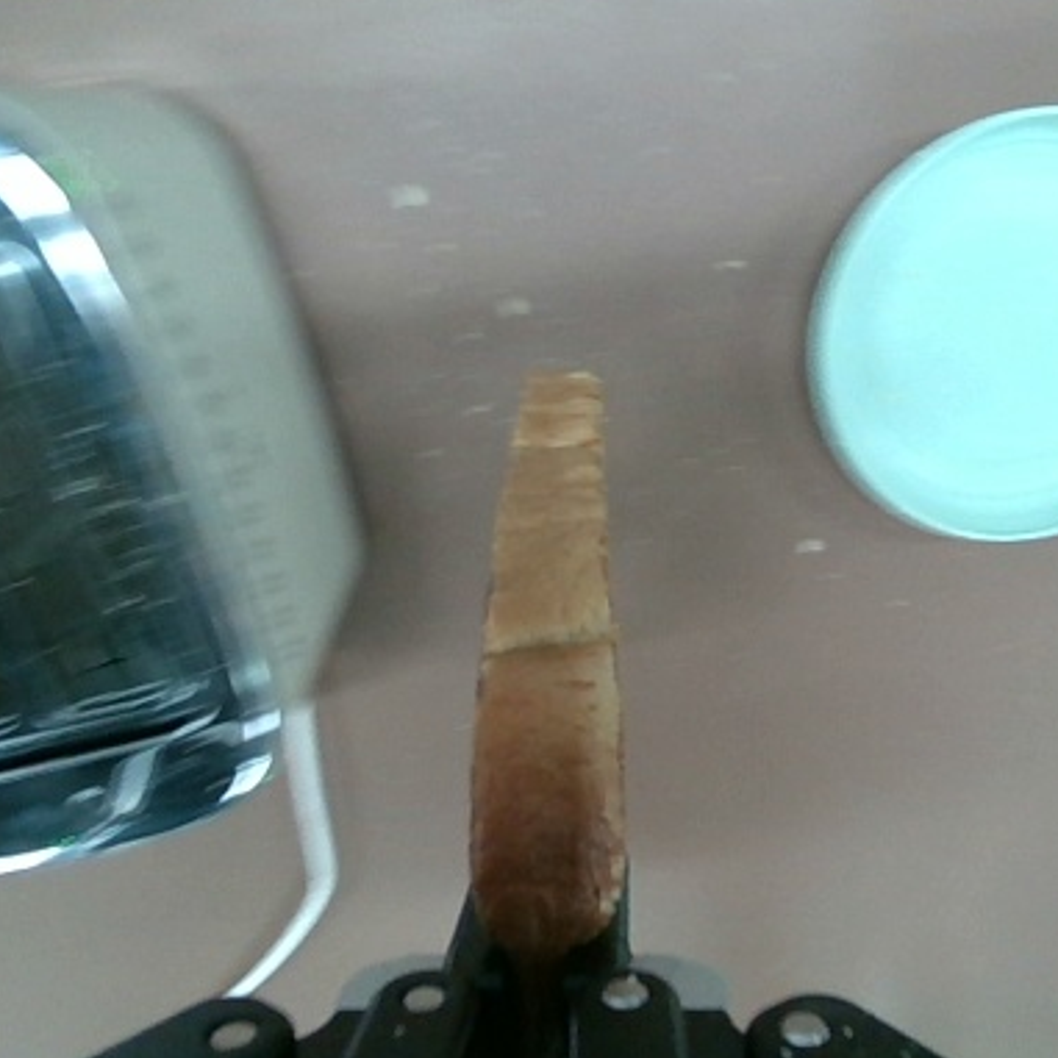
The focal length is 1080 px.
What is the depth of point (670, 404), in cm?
51.3
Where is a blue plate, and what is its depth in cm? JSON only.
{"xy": [1031, 331], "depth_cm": 49.9}
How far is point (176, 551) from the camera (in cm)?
35.7
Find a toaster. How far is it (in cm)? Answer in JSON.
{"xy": [31, 284], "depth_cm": 31.2}
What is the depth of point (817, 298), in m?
0.497
